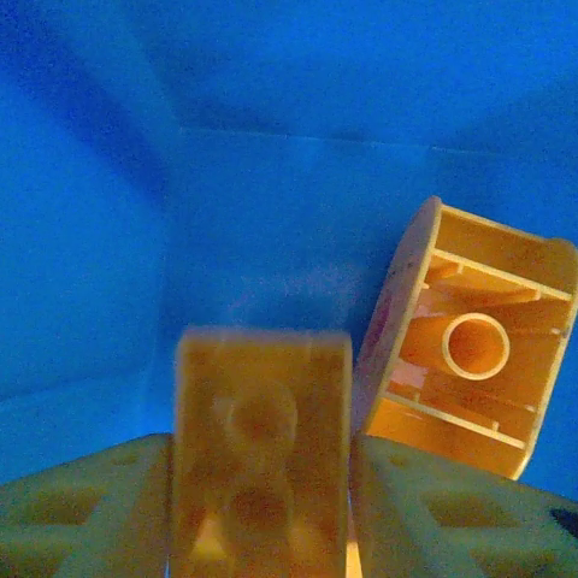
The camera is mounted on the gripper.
[request] Left or right of the claw is the hollow-side-up orange brick located at (473, 344)?
a) left
b) right
[reply] b
[request] Please report the up or down distance, in the wrist camera image, between the gripper's pointing line and the hollow-side-up orange brick located at (473, 344).
[reply] Up: 0.015m
[request] If the hand keeps moving straight where it points, how far until the fingertips are level with the hollow-side-up orange brick located at (473, 344)?
[reply] 0.019m
